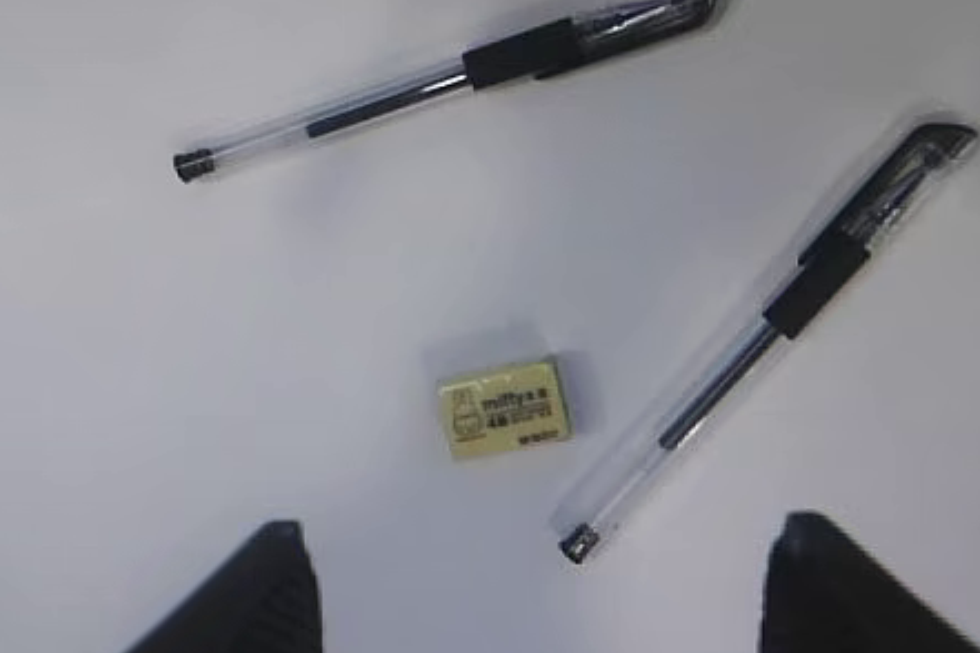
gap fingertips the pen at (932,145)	7.7 inches
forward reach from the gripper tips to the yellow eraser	6.0 inches
